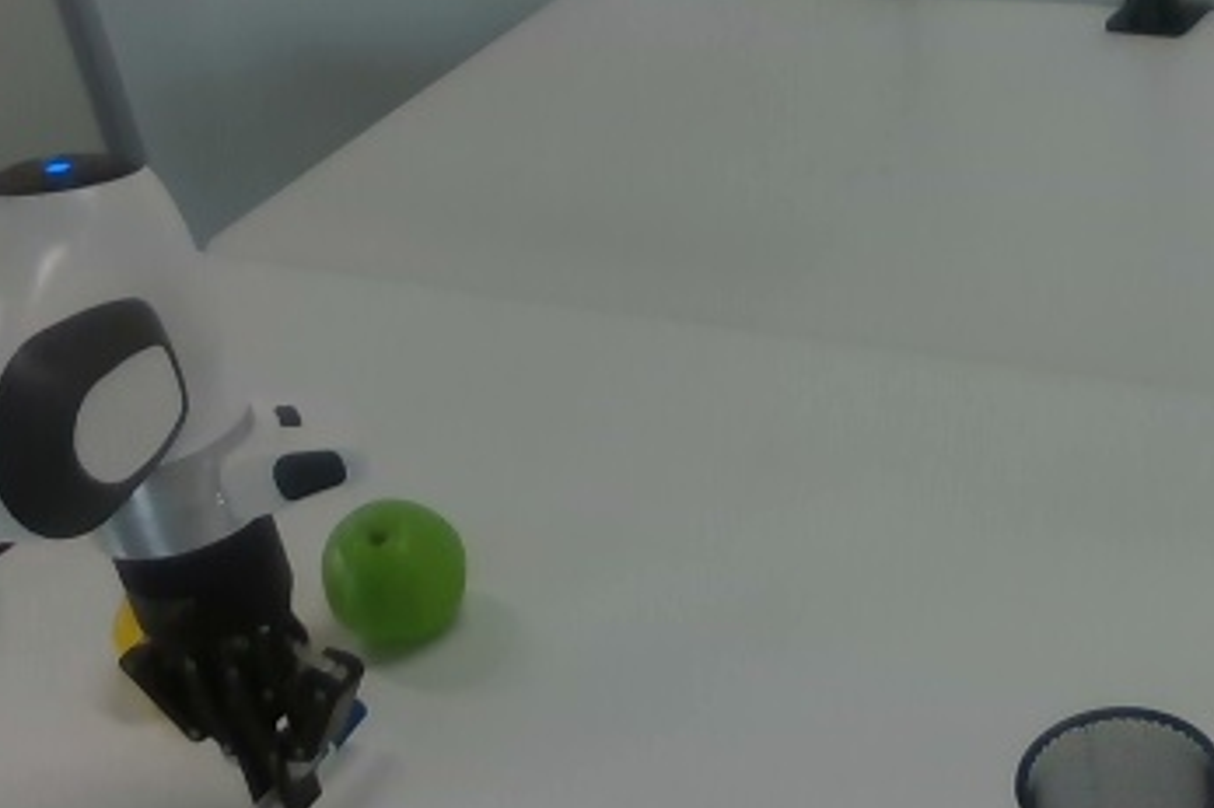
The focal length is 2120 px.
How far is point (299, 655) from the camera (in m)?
1.03
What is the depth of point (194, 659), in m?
1.04
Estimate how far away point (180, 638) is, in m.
1.00
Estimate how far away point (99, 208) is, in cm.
89.0
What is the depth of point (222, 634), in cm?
100.3
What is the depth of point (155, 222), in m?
0.92
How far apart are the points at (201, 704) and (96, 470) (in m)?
0.23
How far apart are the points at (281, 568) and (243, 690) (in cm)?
6.5
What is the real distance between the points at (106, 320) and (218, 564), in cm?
15.3
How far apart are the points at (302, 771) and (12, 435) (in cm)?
30.1
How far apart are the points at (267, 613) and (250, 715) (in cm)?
6.3
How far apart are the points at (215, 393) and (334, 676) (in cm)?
15.5
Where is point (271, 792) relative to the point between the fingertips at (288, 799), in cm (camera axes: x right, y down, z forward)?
-0.9, -0.4, -0.1
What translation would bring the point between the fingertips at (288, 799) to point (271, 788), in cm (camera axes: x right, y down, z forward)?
-0.9, -0.6, -0.2
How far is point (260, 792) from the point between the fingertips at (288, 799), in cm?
1.6
